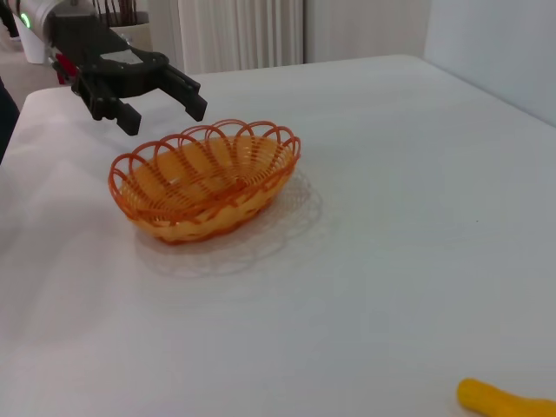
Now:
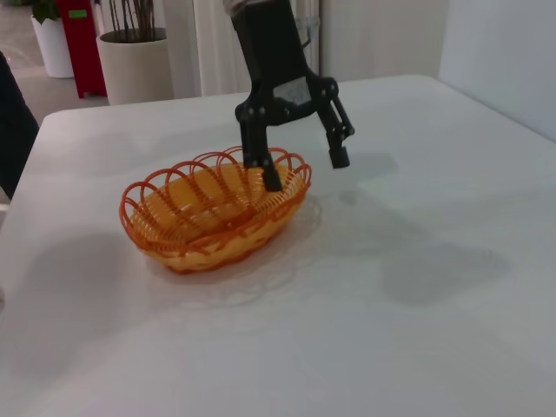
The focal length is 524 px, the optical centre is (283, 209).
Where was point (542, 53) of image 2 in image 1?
[527, 31]
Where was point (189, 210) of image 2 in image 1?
[178, 183]
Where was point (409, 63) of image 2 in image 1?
[394, 45]
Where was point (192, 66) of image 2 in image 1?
[175, 50]
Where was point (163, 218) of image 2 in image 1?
[152, 190]
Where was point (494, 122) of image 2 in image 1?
[479, 101]
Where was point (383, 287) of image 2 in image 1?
[372, 255]
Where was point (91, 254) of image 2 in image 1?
[79, 227]
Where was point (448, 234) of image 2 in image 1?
[436, 206]
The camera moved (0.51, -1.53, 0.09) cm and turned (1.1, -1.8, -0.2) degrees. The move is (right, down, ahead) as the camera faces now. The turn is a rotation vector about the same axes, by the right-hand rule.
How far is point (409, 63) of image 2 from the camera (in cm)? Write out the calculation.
Match in image 1: (394, 45)
Lens distortion: small
With the camera's turn undone = (394, 45) rotated by (-1.1, 1.8, 0.2) degrees = (411, 55)
Disparity in y = 55 - 63 = -8 px, too small to triangulate
Estimated depth: about 104.2 cm
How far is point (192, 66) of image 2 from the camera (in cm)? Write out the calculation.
Match in image 1: (175, 50)
Lens distortion: small
With the camera's turn undone = (175, 50) rotated by (-1.1, 1.8, 0.2) degrees = (193, 61)
Disparity in y = 61 - 66 = -5 px, too small to triangulate
Estimated depth: about 184.3 cm
